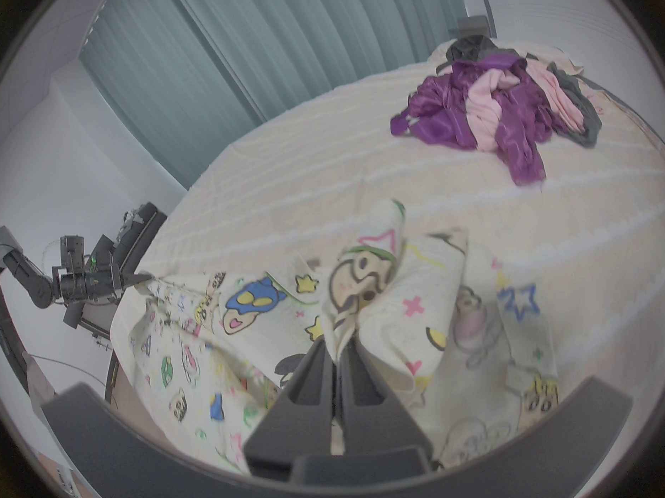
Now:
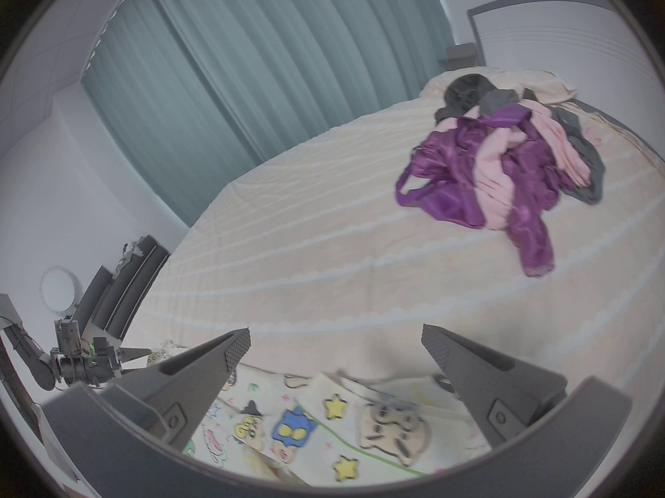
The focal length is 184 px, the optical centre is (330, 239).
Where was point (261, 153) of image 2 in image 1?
[262, 115]
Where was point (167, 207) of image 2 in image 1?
[167, 173]
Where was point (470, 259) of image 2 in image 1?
[460, 172]
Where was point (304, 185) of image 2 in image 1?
[304, 132]
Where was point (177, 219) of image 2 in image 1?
[179, 185]
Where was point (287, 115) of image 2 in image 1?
[291, 77]
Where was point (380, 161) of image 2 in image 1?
[380, 108]
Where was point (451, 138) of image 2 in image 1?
[447, 81]
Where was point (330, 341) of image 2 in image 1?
[315, 243]
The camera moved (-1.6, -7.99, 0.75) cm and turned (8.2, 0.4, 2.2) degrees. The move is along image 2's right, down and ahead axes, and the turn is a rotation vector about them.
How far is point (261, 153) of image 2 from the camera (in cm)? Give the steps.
Match in image 1: (262, 115)
Lens distortion: too large to triangulate
Depth by eye ≈ 141.5 cm
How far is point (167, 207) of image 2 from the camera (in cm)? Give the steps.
Match in image 1: (167, 173)
Lens distortion: too large to triangulate
Depth by eye ≈ 177.3 cm
